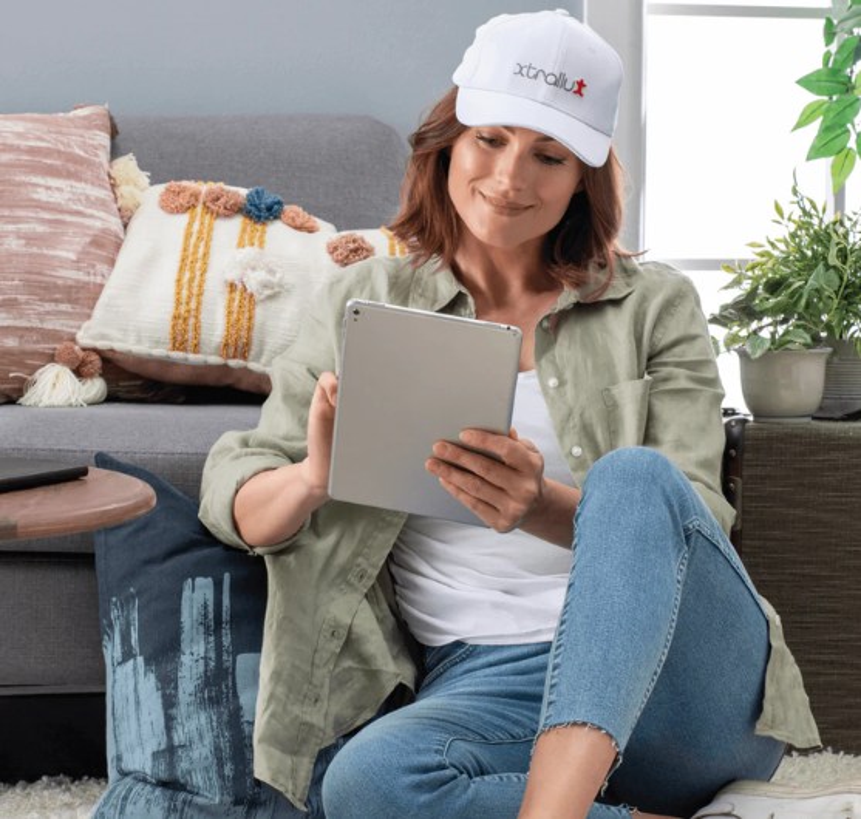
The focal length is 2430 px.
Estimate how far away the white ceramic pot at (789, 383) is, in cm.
326.3
